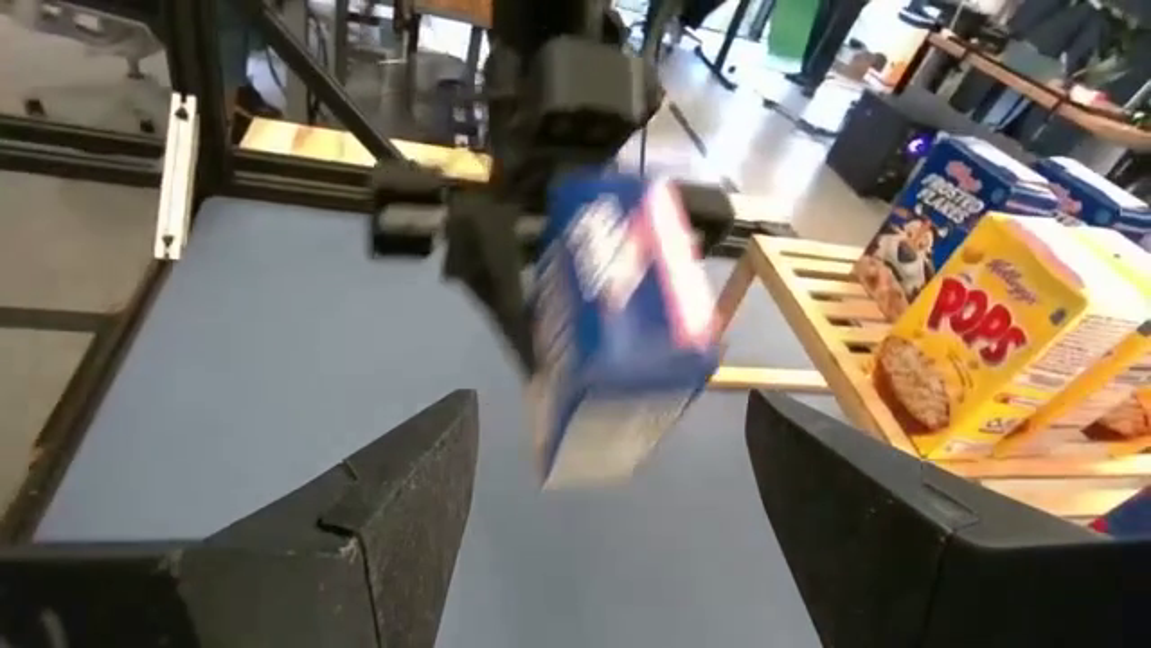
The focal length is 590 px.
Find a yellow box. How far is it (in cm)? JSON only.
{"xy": [1017, 315], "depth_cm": 27.9}
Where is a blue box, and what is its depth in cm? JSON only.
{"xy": [968, 180], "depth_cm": 37.3}
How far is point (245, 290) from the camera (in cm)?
50.5
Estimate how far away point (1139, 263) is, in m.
0.288
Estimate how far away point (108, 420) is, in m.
0.387
